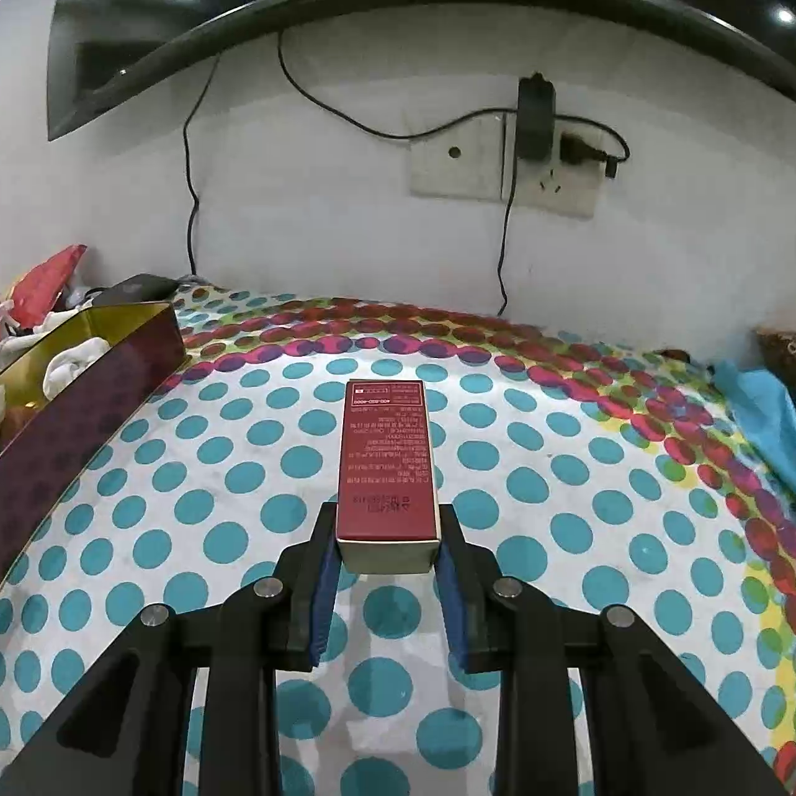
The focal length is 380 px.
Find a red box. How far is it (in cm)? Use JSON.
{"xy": [386, 501], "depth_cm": 10.5}
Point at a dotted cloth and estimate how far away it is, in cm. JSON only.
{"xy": [221, 473], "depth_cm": 20.5}
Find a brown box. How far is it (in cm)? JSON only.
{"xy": [76, 412], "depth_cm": 19.3}
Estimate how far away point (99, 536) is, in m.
0.16
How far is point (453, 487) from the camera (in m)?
0.20
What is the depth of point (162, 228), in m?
0.42
